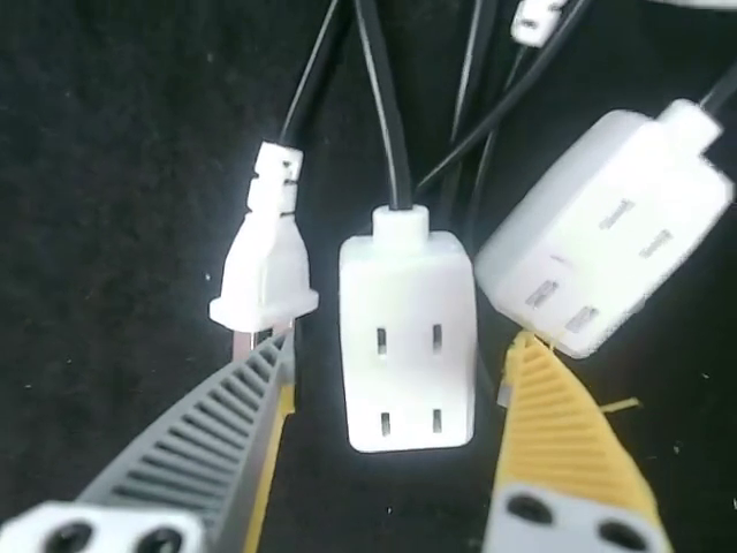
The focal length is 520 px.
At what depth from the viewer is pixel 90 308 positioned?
0.130 m

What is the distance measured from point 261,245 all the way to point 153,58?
4.3cm

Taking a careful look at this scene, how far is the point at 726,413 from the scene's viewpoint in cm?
15.1

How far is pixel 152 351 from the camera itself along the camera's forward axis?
0.446ft

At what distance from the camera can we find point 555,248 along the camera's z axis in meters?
0.103

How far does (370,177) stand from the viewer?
0.118 m

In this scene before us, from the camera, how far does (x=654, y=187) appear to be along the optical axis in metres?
0.099

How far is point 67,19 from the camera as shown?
102 millimetres

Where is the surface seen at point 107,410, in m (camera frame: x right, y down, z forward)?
(-0.068, 0.039, 0.144)

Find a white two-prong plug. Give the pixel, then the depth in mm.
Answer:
[264,270], 117 mm

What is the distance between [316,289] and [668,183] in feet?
0.257

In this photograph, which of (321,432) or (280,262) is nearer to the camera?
(280,262)

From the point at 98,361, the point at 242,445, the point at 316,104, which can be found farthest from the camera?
the point at 98,361

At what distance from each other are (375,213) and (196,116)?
43 millimetres

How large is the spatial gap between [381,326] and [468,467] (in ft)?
0.236

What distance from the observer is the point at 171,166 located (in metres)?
0.115

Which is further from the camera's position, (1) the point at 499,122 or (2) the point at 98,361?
(2) the point at 98,361

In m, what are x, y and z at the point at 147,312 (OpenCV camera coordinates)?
(-0.052, 0.011, 0.131)

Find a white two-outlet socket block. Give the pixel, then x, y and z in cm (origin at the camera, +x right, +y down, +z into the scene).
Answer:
[410, 345], at (1.2, 1.6, 11.3)
